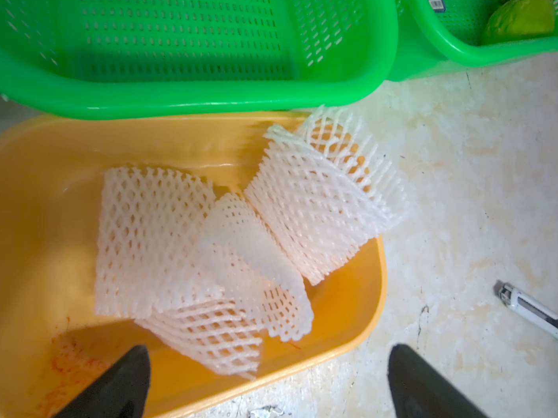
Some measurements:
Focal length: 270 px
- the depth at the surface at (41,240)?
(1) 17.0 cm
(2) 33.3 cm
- (1)
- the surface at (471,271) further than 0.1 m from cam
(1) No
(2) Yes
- (2)
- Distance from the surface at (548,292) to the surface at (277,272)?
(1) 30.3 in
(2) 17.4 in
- (2)
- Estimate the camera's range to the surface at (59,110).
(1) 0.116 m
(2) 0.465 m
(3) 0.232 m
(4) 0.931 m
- (1)
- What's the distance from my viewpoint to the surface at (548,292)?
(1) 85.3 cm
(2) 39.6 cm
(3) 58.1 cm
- (2)
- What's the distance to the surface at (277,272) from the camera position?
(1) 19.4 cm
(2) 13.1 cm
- (1)
